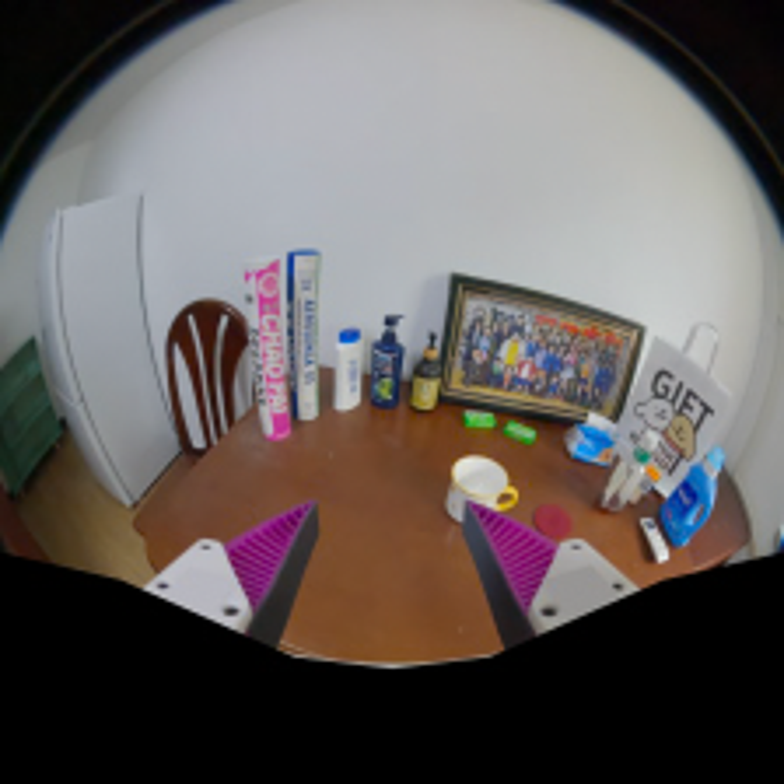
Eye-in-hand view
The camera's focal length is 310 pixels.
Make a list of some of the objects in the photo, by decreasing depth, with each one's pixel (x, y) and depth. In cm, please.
1. framed group photo: [502, 348]; 76.4 cm
2. amber pump bottle: [425, 393]; 75.0 cm
3. green small packet: [477, 418]; 74.8 cm
4. white bottle: [348, 379]; 71.7 cm
5. green small packet: [519, 432]; 71.3 cm
6. dark blue pump bottle: [386, 351]; 70.6 cm
7. blue tissue pack: [589, 442]; 64.1 cm
8. white mug: [477, 477]; 53.5 cm
9. red round coaster: [551, 519]; 50.3 cm
10. pink box: [264, 285]; 46.5 cm

